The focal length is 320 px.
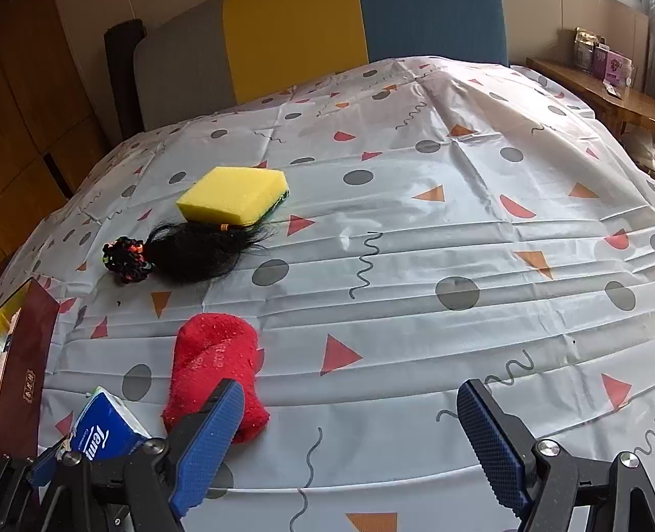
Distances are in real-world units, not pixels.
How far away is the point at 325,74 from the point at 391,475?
854 mm

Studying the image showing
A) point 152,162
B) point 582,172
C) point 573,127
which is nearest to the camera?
point 582,172

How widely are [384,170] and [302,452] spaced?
27.4 centimetres

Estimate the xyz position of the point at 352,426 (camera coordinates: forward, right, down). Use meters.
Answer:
(0.155, 0.013, 0.086)

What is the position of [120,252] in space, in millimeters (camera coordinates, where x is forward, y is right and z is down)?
(256, -199, -17)

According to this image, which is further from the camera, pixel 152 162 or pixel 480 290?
pixel 152 162

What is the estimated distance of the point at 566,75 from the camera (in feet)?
1.90

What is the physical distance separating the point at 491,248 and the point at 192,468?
23.5cm

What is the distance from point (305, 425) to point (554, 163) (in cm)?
34.9

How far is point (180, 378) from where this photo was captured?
0.16 meters

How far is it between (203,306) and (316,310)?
0.09m

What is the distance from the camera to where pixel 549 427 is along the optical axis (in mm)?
124

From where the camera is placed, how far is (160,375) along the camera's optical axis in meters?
0.20

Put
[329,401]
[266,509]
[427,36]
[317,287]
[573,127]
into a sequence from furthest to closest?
[427,36]
[573,127]
[317,287]
[329,401]
[266,509]

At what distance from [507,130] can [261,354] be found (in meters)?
0.36

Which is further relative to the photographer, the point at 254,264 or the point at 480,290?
the point at 254,264

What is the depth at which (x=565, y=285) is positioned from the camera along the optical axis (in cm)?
18.3

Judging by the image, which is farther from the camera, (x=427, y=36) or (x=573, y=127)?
(x=427, y=36)

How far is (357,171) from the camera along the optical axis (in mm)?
328

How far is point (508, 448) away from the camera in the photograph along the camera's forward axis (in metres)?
0.06

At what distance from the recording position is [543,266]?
19.9cm

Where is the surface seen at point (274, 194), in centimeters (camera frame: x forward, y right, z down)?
(29.3, -5.1, -6.8)

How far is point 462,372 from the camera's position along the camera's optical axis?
6.37 inches
